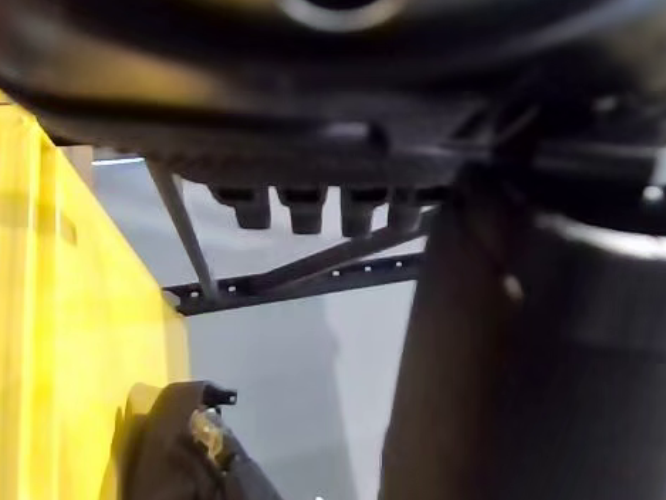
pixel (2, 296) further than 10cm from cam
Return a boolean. true
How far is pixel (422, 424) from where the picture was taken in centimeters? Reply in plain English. The distance from the camera to pixel (422, 424) comes out to 6.1cm.
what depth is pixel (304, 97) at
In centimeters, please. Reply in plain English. Pixel (304, 97) is at a depth of 4.8cm.
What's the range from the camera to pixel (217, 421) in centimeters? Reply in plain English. Judging by eye, pixel (217, 421) is 29.8cm from the camera.
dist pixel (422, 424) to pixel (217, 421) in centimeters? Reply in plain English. From pixel (422, 424) to pixel (217, 421) it is 27.4cm.
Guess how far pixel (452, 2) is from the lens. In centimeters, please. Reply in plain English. Along the camera's viewing axis, pixel (452, 2) is 4.2cm out.
